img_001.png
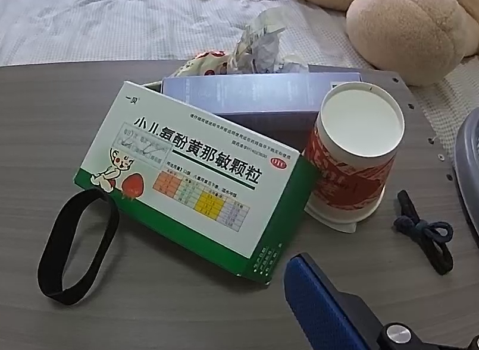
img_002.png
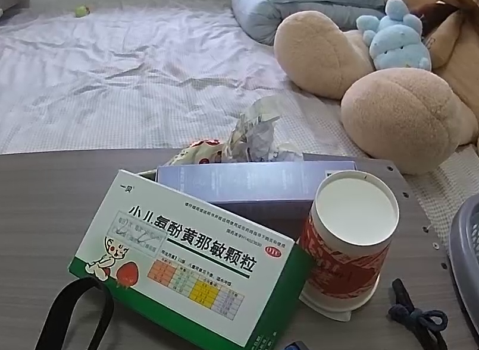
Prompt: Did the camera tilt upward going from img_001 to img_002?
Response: yes

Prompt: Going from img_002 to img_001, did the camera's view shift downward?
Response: yes

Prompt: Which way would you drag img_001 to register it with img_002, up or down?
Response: down

